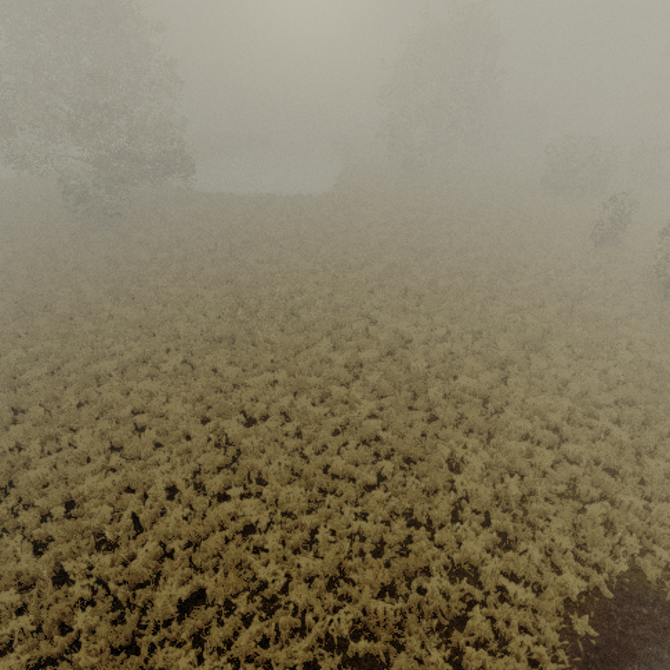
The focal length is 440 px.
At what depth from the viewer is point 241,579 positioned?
9401 mm

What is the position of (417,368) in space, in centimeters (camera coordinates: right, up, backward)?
(304, -121, -1604)

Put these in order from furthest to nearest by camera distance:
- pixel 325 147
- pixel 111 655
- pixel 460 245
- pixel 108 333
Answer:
pixel 325 147
pixel 460 245
pixel 108 333
pixel 111 655

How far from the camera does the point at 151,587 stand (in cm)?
963

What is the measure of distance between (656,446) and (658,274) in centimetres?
1378

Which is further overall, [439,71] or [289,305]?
[439,71]

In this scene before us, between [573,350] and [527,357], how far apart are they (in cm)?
191

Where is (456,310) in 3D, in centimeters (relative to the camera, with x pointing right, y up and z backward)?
(545, 111, -1956)

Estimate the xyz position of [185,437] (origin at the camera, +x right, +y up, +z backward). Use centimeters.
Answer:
(-455, -313, -1370)

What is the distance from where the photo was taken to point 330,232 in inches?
1130

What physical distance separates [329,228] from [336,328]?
12.8 metres

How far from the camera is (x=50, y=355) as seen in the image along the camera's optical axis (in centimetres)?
1712

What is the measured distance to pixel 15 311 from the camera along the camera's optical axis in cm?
2085

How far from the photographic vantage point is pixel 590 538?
9.97 metres

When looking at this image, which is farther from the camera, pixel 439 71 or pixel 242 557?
pixel 439 71

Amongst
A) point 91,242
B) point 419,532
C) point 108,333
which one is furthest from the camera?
point 91,242

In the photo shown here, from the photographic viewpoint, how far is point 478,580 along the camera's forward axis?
9431mm

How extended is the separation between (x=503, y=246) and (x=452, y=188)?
1467cm

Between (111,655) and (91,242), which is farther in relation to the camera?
(91,242)

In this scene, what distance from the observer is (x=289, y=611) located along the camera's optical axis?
9059mm
